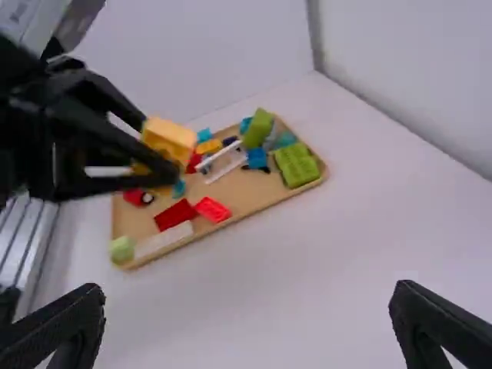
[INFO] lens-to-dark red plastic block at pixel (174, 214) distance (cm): 49.2
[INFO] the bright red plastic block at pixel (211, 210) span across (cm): 3.6
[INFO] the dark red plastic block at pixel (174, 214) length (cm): 6.4
